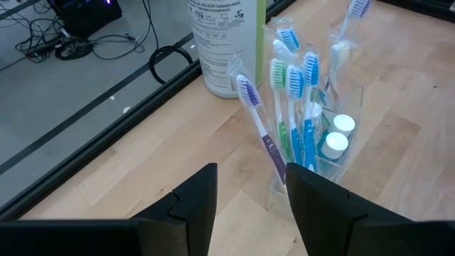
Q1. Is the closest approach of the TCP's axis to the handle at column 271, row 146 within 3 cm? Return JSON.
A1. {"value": false}

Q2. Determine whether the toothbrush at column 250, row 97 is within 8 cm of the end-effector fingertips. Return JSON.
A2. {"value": false}

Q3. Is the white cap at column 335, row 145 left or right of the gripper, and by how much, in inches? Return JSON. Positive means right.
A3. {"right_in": 3.9}

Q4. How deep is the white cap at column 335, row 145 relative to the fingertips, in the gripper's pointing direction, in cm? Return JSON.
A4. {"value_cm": 11.9}

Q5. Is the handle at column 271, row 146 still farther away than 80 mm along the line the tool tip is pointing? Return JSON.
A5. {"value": true}

